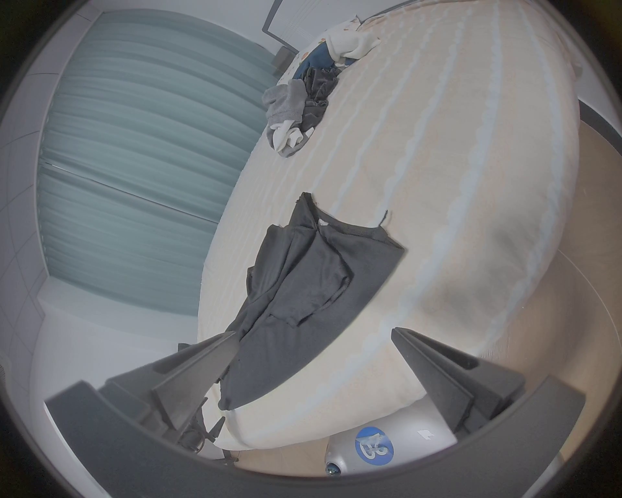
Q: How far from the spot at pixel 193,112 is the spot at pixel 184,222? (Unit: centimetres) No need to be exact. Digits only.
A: 103
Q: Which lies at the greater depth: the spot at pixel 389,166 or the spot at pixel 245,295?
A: spot at pixel 245,295
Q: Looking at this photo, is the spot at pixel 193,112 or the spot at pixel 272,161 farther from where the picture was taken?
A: spot at pixel 193,112
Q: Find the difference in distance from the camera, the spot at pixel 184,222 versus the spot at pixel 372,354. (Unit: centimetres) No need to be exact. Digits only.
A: 131
